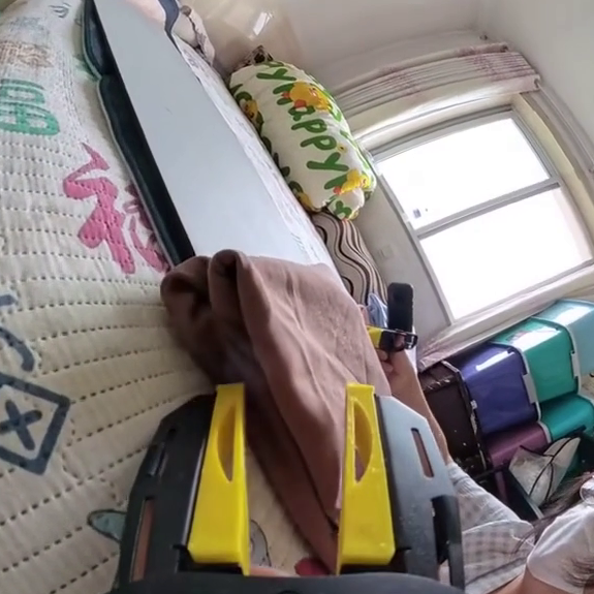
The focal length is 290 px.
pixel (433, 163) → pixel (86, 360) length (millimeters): 2675
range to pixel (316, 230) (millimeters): 1703
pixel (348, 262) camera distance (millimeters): 1712
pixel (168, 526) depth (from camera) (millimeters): 52
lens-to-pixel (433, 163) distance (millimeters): 2190
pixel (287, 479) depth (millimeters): 143
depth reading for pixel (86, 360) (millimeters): 101
